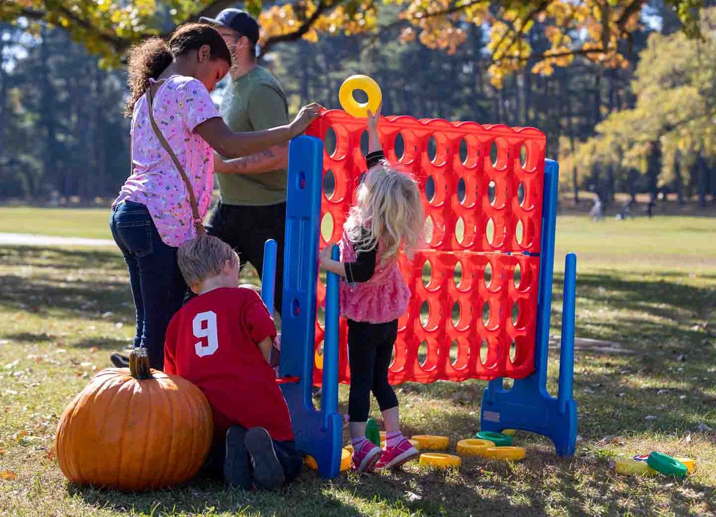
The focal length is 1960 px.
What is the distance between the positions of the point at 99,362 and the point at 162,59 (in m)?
6.12

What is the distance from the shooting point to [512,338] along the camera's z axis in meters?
10.6

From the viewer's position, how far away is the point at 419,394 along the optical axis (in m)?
13.0

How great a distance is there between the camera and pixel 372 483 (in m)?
8.59

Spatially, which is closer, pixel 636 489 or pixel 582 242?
pixel 636 489

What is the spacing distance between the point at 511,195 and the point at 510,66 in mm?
23727

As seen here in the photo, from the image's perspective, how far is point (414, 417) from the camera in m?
11.6

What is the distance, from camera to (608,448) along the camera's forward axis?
33.9 feet

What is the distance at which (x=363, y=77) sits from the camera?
931cm

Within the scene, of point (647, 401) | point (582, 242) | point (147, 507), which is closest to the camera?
point (147, 507)

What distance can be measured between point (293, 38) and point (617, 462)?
21.9 m

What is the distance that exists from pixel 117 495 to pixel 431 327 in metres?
2.60

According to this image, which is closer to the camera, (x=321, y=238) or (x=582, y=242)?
(x=321, y=238)

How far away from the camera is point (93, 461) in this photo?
7.98m

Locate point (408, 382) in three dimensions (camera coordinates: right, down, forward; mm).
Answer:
(366, 901, 14195)

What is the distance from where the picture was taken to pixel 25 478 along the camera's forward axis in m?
8.56

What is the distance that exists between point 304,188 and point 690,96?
225 ft

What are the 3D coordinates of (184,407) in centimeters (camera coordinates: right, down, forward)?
(-72, 62, 813)

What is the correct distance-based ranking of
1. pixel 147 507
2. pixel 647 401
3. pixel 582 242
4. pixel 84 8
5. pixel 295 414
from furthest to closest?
pixel 582 242 → pixel 84 8 → pixel 647 401 → pixel 295 414 → pixel 147 507

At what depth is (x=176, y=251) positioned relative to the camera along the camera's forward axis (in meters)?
9.08

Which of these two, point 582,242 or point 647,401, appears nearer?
point 647,401

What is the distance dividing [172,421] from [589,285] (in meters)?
22.0

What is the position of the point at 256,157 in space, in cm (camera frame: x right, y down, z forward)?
(-56, -56, 1078)
